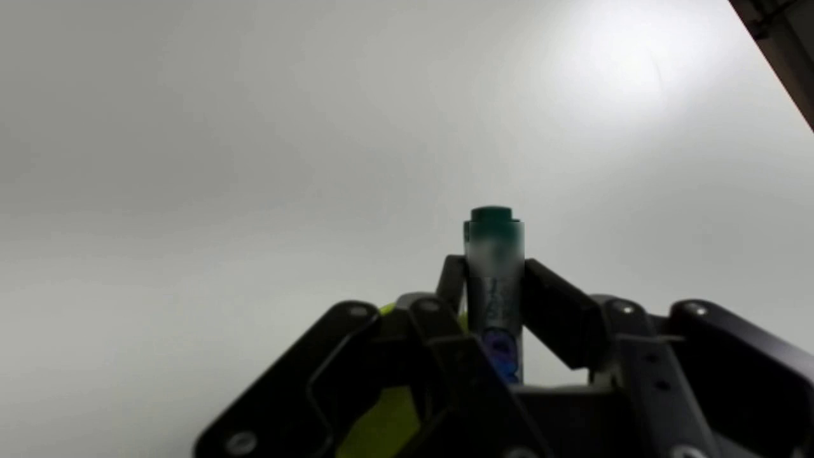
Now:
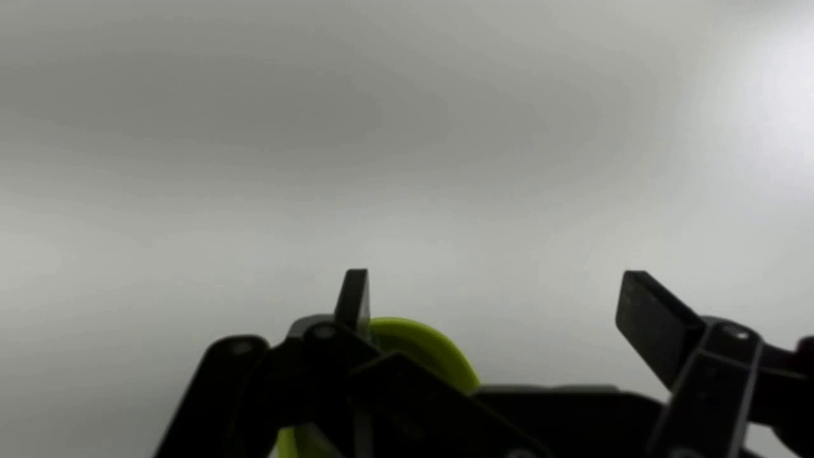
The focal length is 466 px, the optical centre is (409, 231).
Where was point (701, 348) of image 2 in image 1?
on the gripper
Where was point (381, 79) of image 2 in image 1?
[283, 69]
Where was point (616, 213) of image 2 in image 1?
[530, 165]
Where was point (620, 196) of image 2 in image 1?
[530, 149]
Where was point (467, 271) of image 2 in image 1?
[420, 248]
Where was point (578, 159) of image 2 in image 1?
[487, 121]
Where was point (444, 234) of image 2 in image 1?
[389, 216]
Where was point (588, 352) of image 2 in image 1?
hidden
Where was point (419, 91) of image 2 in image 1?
[325, 77]
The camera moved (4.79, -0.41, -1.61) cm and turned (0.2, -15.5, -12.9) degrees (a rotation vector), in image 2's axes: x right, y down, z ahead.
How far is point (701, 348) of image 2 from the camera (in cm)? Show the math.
Match in image 1: it moves with the camera, so can't triangulate
Estimated depth ≈ 10.3 cm
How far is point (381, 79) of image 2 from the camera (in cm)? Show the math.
Match in image 1: (283, 69)
Lens distortion: small
Without the rotation = (283, 69) rotated by (-0.2, 15.5, 12.9) degrees = (449, 65)
Parallax in x = 449 − 381 = 68 px
Pixels from centre = 449 − 409 = 40 px
Depth = (focal length × move right − pixels from centre × move ahead) / parallax = (466 × 4.79 − 40 × (-1.61)) / 68 = (2232.14 − (-64.4)) / 68 = 2296.54 / 68 = 33.8 cm
